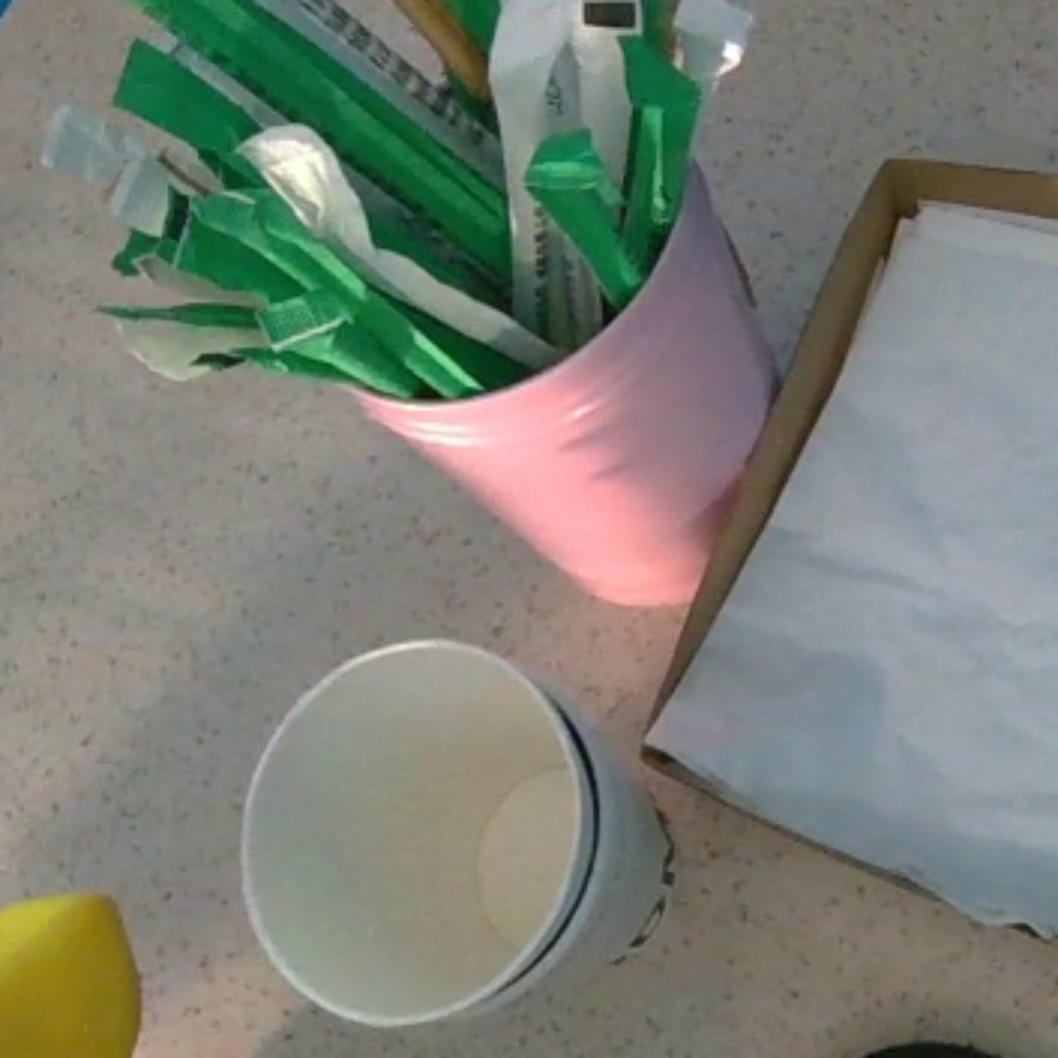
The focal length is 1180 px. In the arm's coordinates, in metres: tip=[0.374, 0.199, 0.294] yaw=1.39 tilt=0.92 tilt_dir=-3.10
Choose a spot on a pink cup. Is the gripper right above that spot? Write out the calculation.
Pink cup: at (603, 439)
Spot straight below the gripper: (938, 1022)
Error right in the picture ~ -0.061 m
Error up in the picture ~ 0.136 m
Picture right, in the arm's axes = (cos(yaw), sin(yaw)) = (cos(1.39), sin(1.39)) = (0.180, 0.984)
Picture up, in the arm's axes = (-sin(yaw), cos(yaw)) = (-0.984, 0.180)
Move = error right * picture right + error up * picture up = -0.061 * (0.180, 0.984) + 0.136 * (-0.984, 0.180) = (-0.145, -0.036) m
New position = tip + move = (0.374, 0.199) + (-0.145, -0.036) = (0.229, 0.163) m
Distance to move = sqrt((-0.145)**2 + (-0.036)**2) = 0.149 m
Lined up (within 0.02 m)? 0.149 >= 0.02, so no
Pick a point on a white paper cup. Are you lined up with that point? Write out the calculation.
White paper cup: at (445, 831)
Spot straight below the gripper: (938, 1022)
Error right in the picture ~ -0.138 m
Error up in the picture ~ 0.054 m
Picture right, in the arm's axes = (cos(yaw), sin(yaw)) = (cos(1.39), sin(1.39)) = (0.180, 0.984)
Picture up, in the arm's axes = (-sin(yaw), cos(yaw)) = (-0.984, 0.180)
Move = error right * picture right + error up * picture up = -0.138 * (0.180, 0.984) + 0.054 * (-0.984, 0.180) = (-0.078, -0.126) m
New position = tip + move = (0.374, 0.199) + (-0.078, -0.126) = (0.296, 0.073) m
Distance to move = sqrt((-0.078)**2 + (-0.126)**2) = 0.148 m
Lined up (within 0.02 m)? 0.148 >= 0.02, so no
